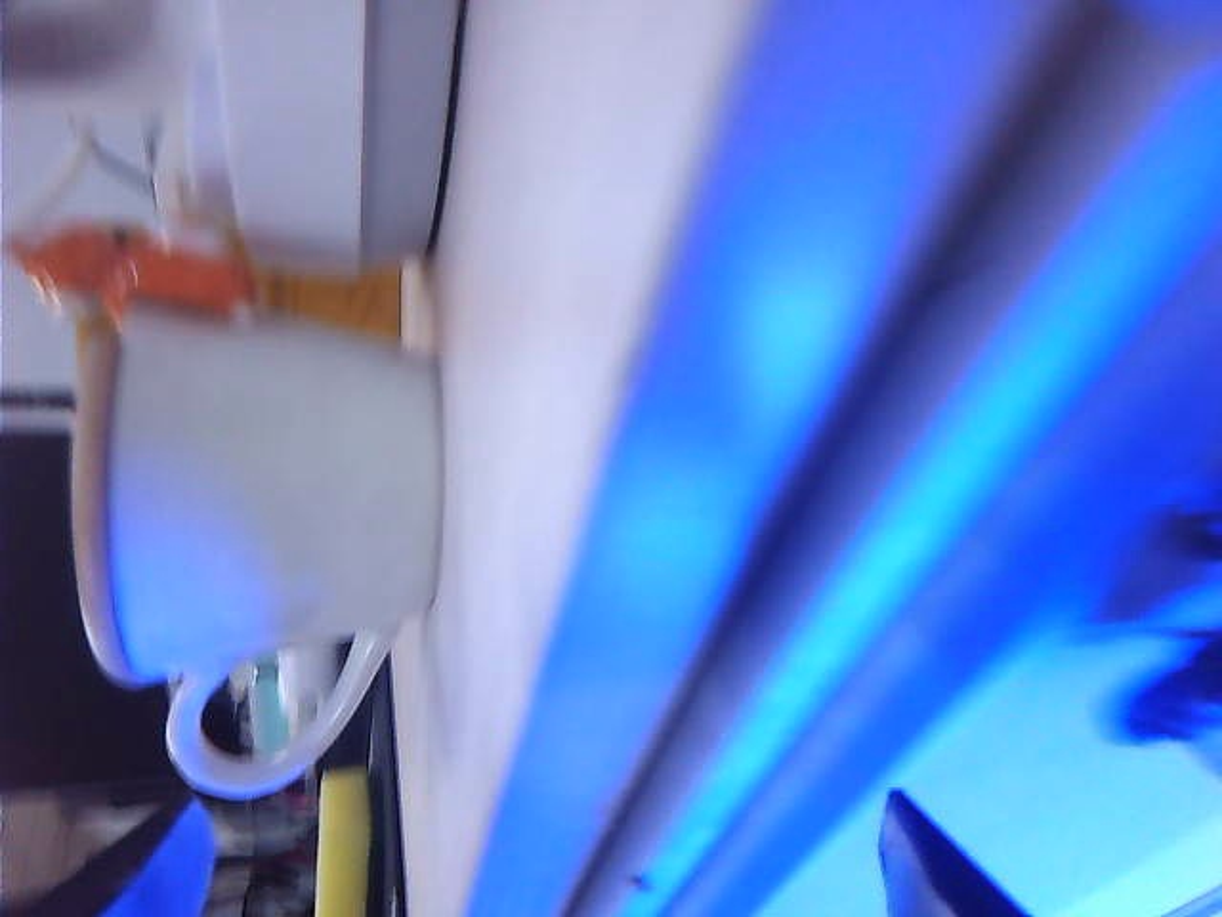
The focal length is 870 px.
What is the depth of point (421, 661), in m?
0.287
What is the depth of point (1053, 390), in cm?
8.0
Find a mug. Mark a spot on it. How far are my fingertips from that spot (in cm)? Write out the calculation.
Where the fingertips would meet: pixel (540, 793), depth ≈ 9.6 cm
Mug: pixel (256, 459), depth ≈ 20.7 cm
Forward = object depth - fingertip depth = 20.7 - 9.6 = 11.1 cm
Right of the fingertips ≈ -7.8 cm
Down from the fingertips ≈ -3.6 cm
Distance = √(forward² + right² + down²) = √(11.1² + (-7.8)² + (-3.6)²) = 14.0 cm
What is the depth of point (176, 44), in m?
0.250
